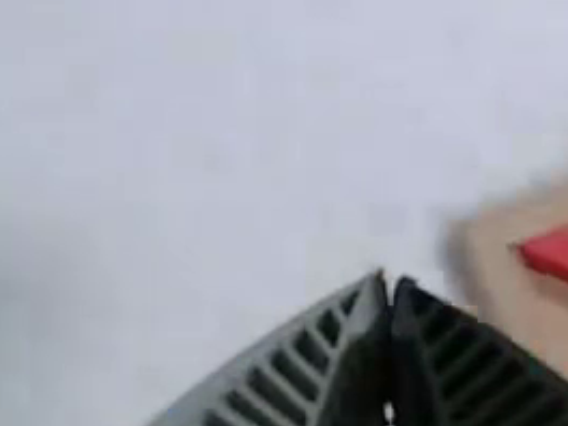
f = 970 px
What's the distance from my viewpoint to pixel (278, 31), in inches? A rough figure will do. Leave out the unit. 9
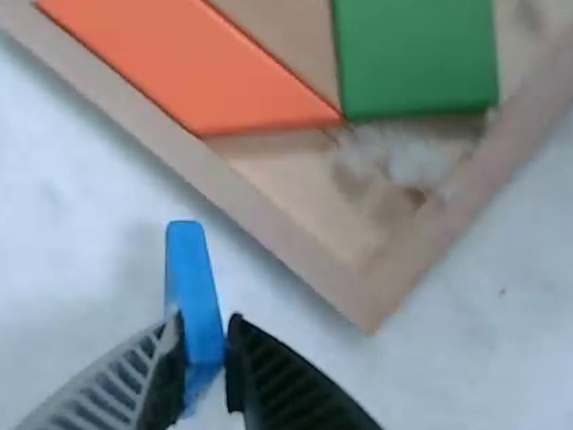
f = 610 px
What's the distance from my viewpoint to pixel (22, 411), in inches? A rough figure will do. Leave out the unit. 6
